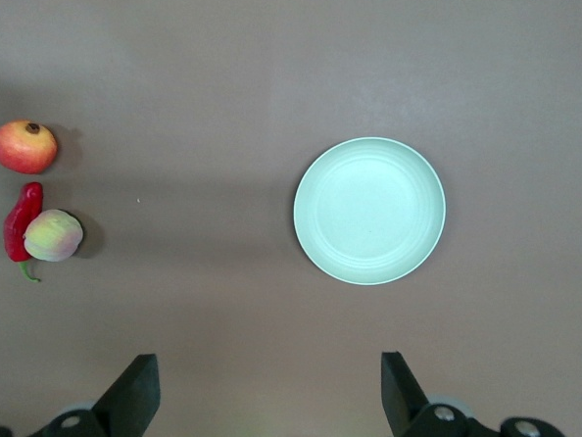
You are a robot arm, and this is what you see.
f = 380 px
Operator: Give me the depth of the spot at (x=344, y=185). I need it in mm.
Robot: 578 mm
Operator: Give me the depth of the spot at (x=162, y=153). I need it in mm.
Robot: 598 mm
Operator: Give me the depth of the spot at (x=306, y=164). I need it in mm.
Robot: 582 mm
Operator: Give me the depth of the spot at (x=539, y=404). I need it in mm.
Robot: 628 mm
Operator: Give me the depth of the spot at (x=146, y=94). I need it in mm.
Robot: 582 mm
